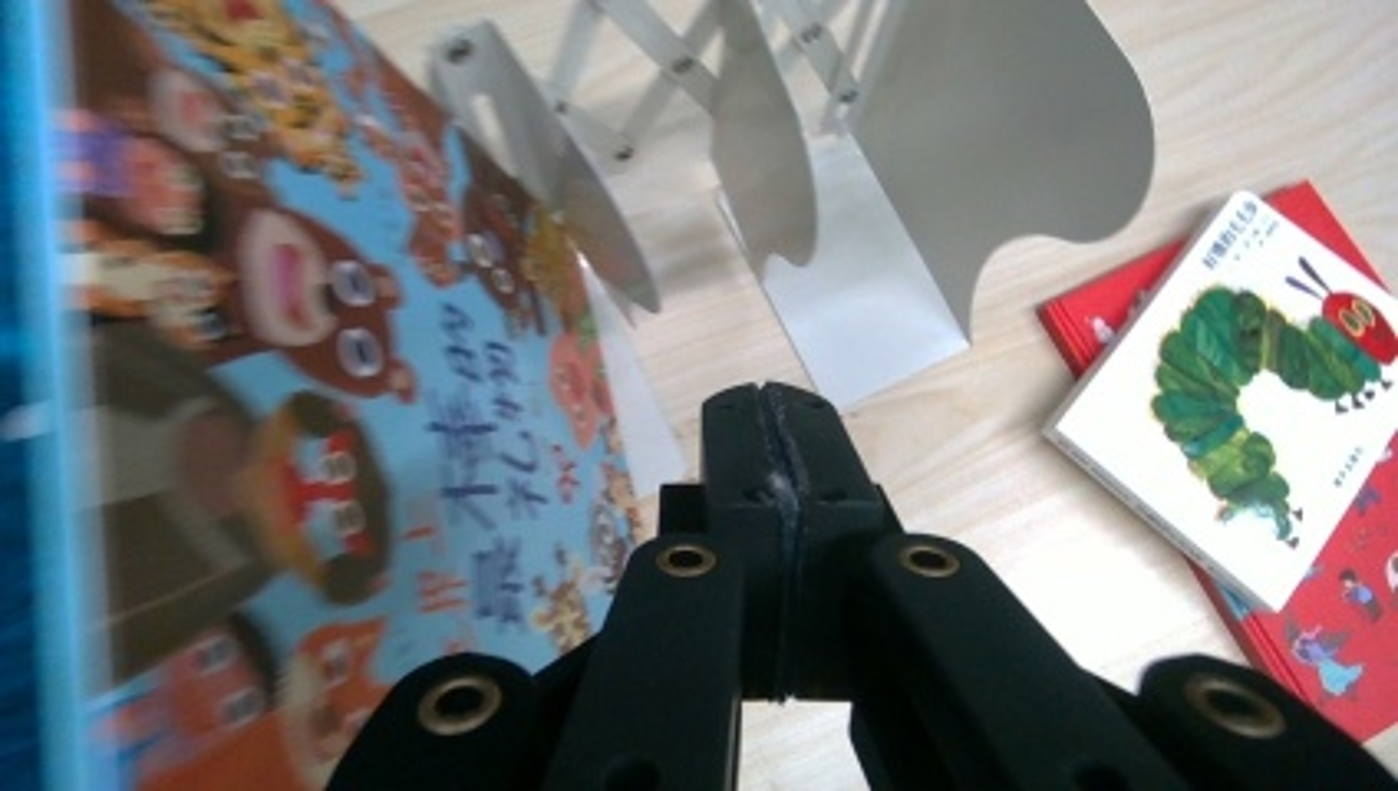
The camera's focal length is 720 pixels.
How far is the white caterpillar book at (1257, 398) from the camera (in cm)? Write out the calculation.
Physical size: about 12.8 cm
Edges: (1145, 309), (1361, 482)
Apparent size = sqrt((1361 - 1145)^2 + (482 - 309)^2) = 277 px
Depth = focal length * physical size / apparent size = 720 * 12.8 / 277 = 33.3 cm
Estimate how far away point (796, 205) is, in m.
0.28
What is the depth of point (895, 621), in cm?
6.6
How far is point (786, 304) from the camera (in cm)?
37.6
